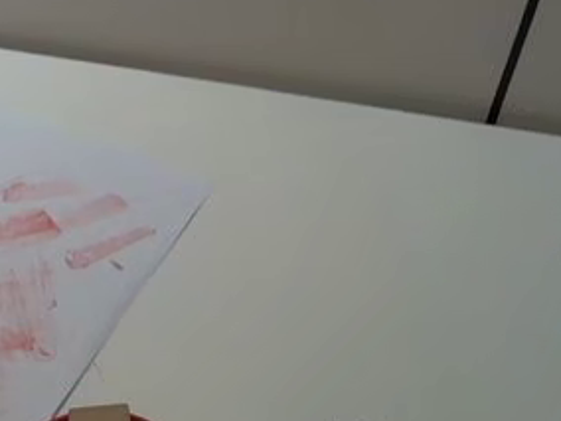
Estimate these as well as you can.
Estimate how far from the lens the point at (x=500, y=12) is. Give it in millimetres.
Depth: 355 mm.
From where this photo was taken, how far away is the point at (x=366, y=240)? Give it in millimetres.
It's roughly 331 mm from the lens.
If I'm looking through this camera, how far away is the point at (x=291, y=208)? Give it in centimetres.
Looks like 34.0 cm.
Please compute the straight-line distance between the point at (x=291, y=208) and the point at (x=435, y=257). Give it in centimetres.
They're about 6.2 cm apart.
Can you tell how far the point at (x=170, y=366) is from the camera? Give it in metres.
It's 0.280 m away.
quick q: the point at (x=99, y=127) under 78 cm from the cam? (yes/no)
yes
